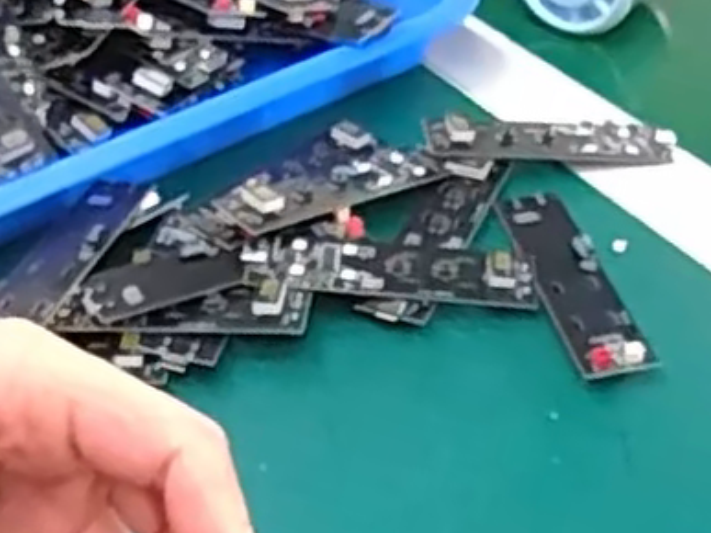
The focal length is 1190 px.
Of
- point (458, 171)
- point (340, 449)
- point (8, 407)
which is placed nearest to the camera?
point (8, 407)

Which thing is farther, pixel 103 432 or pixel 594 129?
pixel 594 129

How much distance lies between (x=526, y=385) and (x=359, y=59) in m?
0.150

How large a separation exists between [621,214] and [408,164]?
0.077 m

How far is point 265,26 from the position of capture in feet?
1.525

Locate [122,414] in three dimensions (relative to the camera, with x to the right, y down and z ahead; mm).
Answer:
(-45, 28, 230)

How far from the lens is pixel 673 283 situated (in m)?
0.390

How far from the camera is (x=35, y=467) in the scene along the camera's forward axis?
239mm

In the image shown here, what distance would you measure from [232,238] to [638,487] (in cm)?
14.8

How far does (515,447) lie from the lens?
340mm

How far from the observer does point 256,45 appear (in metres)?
0.463

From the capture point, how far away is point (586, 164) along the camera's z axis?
434mm

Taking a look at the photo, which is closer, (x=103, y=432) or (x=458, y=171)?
(x=103, y=432)

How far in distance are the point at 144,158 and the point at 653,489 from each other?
0.676ft

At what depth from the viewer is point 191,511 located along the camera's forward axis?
228mm

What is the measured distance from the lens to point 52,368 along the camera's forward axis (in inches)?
9.11

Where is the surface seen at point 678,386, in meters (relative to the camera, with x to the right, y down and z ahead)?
(0.096, 0.036, 0.352)

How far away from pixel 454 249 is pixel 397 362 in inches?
1.94

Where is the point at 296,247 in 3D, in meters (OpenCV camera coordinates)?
(-0.019, -0.006, 0.383)

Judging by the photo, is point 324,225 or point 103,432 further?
point 324,225

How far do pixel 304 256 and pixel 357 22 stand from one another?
11.9 cm

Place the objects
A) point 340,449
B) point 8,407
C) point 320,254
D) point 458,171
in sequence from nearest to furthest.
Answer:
point 8,407
point 340,449
point 320,254
point 458,171

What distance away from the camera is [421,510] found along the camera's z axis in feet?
1.086
